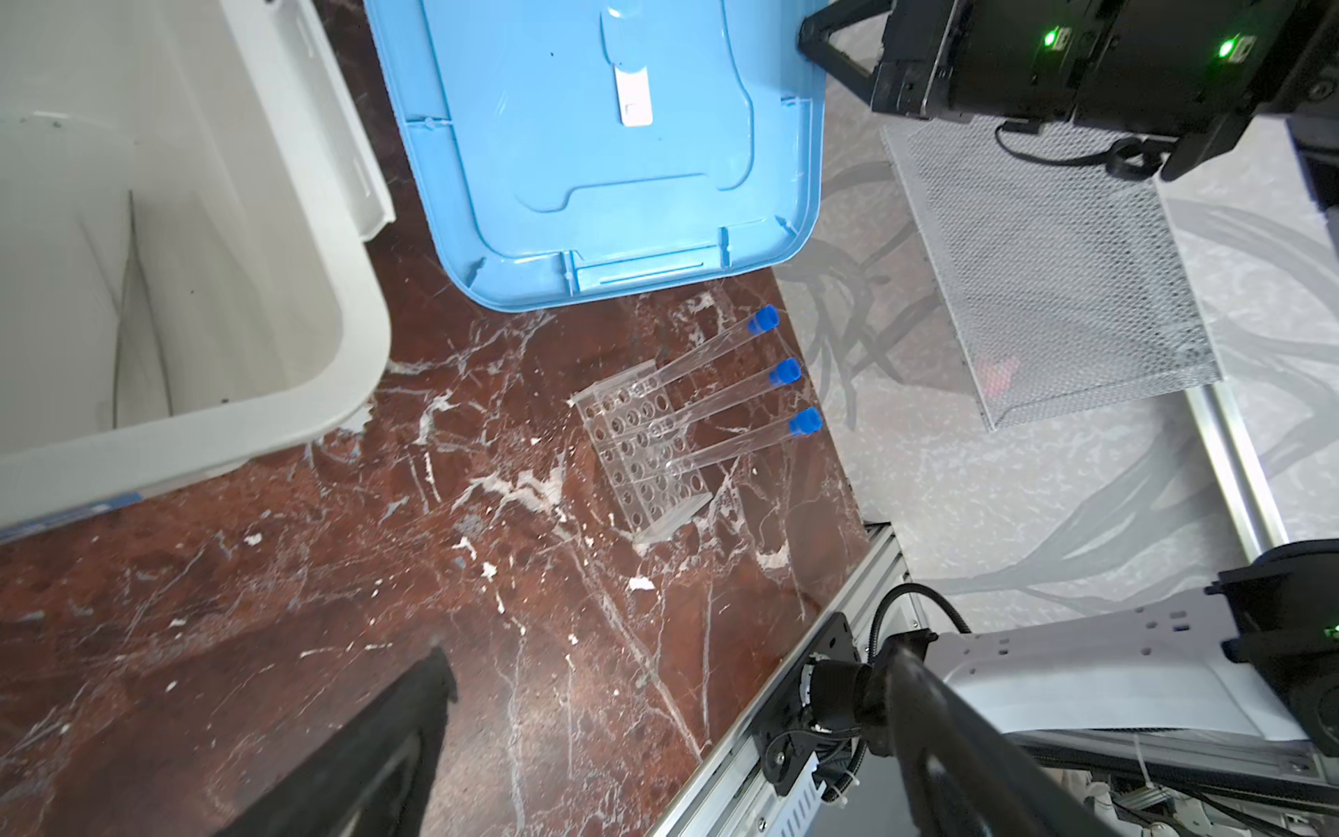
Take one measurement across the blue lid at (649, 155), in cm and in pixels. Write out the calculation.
Real size ≈ 24.8 cm
Edges: (409, 155), (819, 155)
Size in pixels = 819 − 409 = 410 px
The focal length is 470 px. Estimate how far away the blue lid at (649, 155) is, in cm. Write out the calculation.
Distance = focal length × real size ÷ size in pixels = 470 × 24.8 ÷ 410 = 28.4 cm
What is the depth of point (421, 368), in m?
0.324
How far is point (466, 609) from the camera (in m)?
0.307
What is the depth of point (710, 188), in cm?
30.0
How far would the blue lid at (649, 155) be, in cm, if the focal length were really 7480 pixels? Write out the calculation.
Distance = focal length × real size ÷ size in pixels = 7480 × 24.8 ÷ 410 = 452.4 cm
